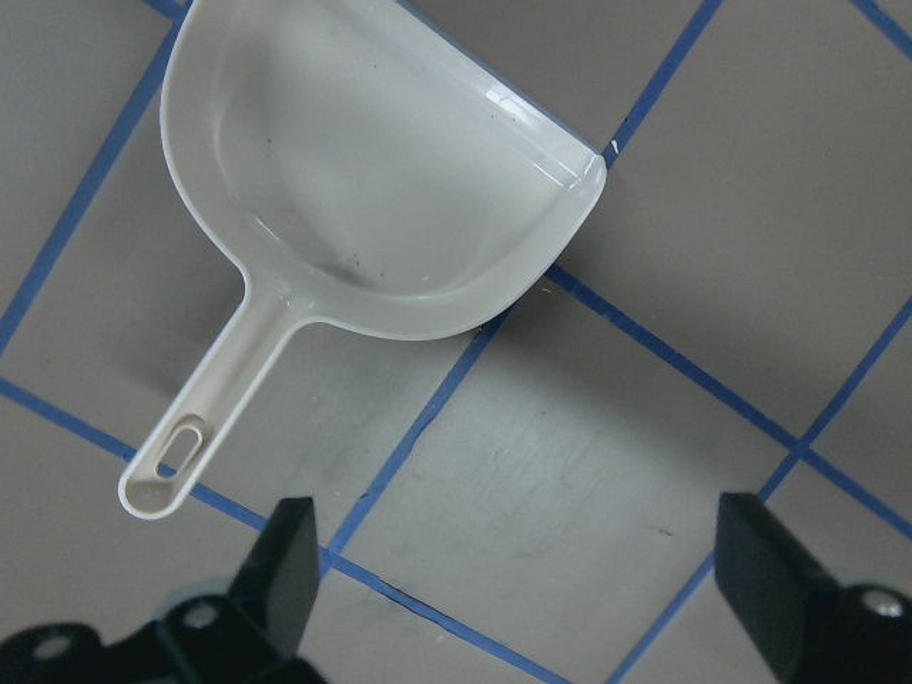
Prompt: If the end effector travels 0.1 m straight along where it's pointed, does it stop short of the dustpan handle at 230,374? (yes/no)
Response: yes

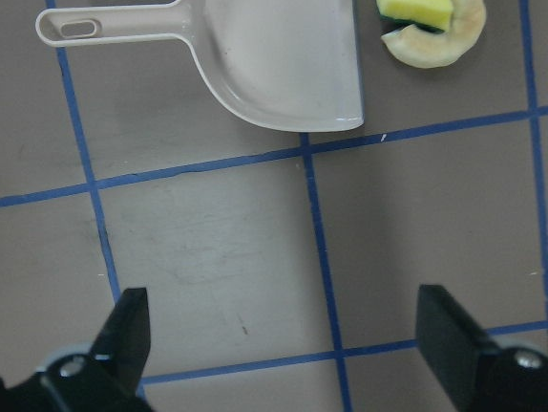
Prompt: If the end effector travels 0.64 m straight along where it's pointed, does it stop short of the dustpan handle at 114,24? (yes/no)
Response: no

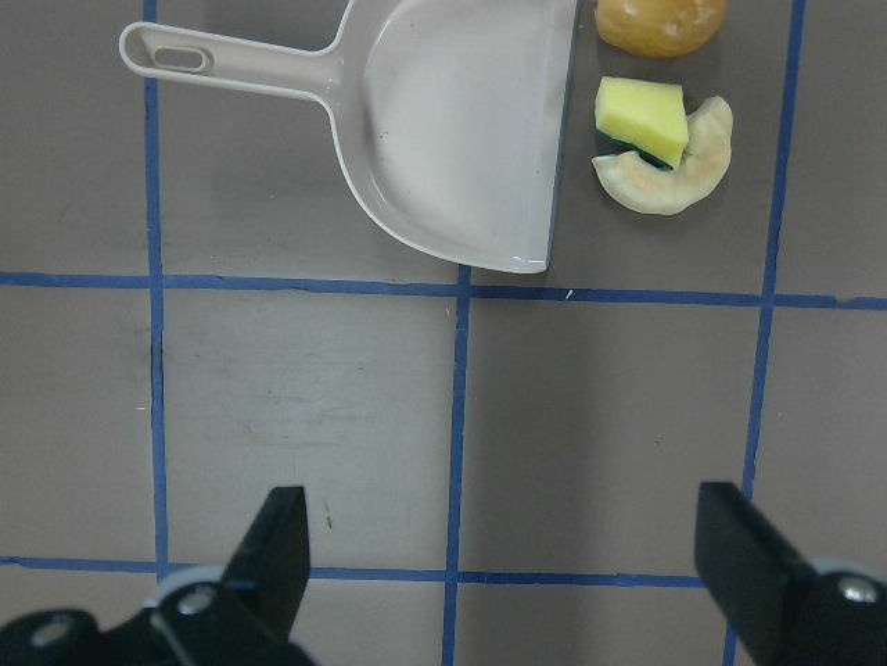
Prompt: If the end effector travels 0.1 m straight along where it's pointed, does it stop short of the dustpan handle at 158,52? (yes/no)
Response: yes

